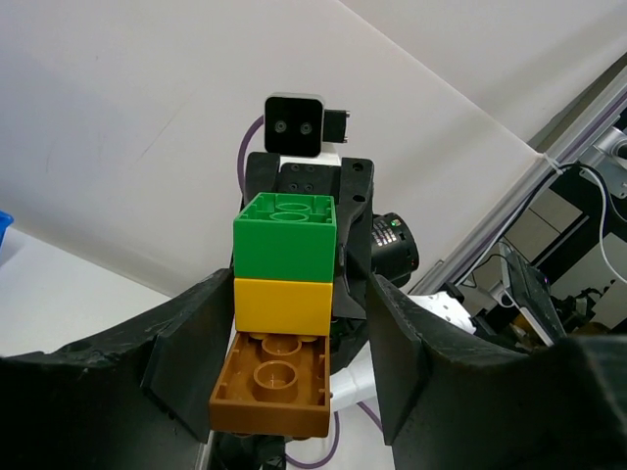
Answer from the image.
Q: Q: lateral offset of the brown brick seen at (272, 385) from the end effector's fingertips.
A: Left by 0.5 centimeters
Q: The distance from the gripper fingertips to the yellow brick seen at (285, 305) is what?
A: 2.4 centimeters
Q: How far would the fingers have to move in a straight line to touch the green brick seen at (285, 226)?
A: 3.6 centimeters
